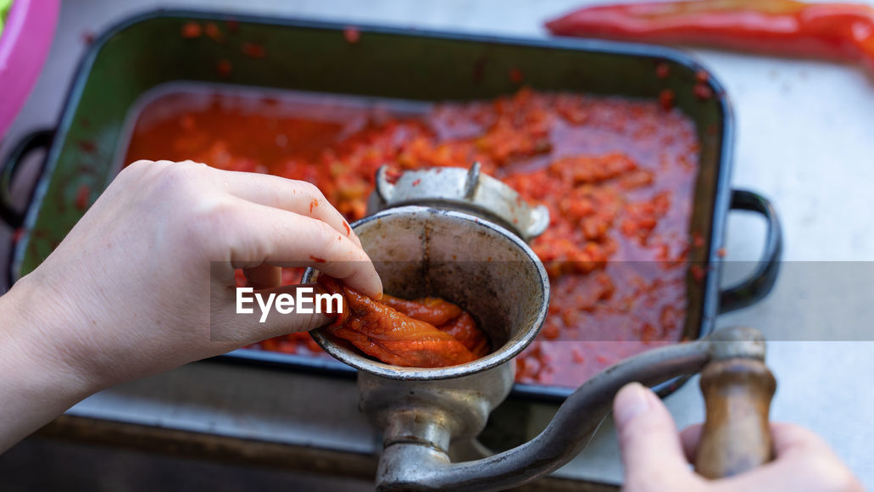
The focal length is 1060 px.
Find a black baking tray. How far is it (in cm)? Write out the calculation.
Location: (368, 75)
Endpoints: (20, 140), (732, 145)
Size in pixels = sqrt((732 - 20)^2 + (145 - 140)^2) = 712 px
True size: about 40.6 cm
Distance = focal length * true size / size in pixels = 1060 * 40.6 / 712 = 60.4 cm
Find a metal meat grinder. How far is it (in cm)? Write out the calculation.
Location: (509, 307)
Endpoints: (308, 271), (764, 461)
Size in pixels = sqrt((764 - 308)^2 + (461 - 271)^2) = 494 px
True size: about 19.4 cm
Distance = focal length * true size / size in pixels = 1060 * 19.4 / 494 = 41.6 cm
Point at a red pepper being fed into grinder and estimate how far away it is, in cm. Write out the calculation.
Location: (406, 328)
Endpoints: (317, 282), (488, 348)
Size in pixels = sqrt((488 - 317)^2 + (348 - 282)^2) = 183 px
True size: about 7.4 cm
Distance = focal length * true size / size in pixels = 1060 * 7.4 / 183 = 42.9 cm
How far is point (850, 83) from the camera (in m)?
0.615
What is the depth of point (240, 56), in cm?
64.3
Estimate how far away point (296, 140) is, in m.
0.644
